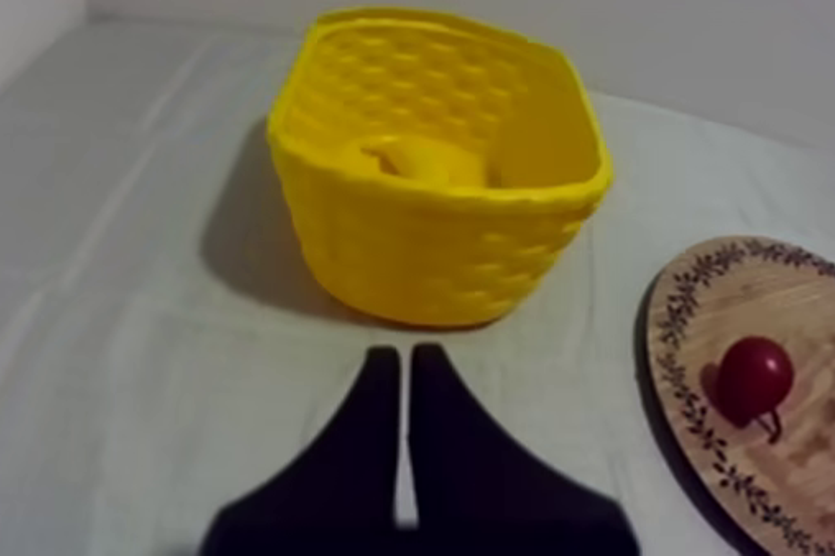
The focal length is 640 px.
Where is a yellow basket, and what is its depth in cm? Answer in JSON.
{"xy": [436, 259], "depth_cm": 34.4}
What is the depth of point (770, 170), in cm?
62.7
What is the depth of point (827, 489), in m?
0.320
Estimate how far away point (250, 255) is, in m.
0.420
